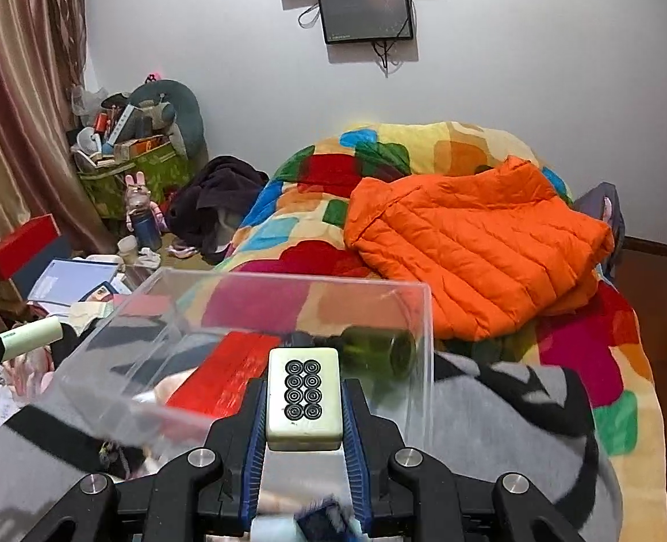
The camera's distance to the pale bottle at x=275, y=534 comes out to 16cm.
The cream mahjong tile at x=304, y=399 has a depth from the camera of 11cm.
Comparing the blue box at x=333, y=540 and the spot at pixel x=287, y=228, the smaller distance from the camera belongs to the blue box at x=333, y=540.
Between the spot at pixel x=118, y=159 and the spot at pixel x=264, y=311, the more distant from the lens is the spot at pixel x=118, y=159.
